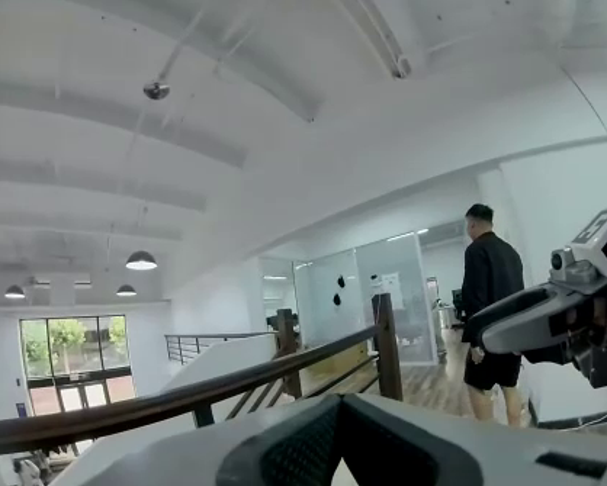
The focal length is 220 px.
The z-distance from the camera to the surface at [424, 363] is 3.05 metres.
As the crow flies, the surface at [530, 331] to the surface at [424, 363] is 4.04 metres.
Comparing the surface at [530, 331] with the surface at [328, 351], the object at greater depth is the surface at [328, 351].
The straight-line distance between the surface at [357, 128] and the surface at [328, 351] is 2.39 metres.
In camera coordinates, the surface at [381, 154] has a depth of 2.14 metres.
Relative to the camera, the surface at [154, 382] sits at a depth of 5.18 metres.
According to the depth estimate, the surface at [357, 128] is 2.41 metres from the camera.
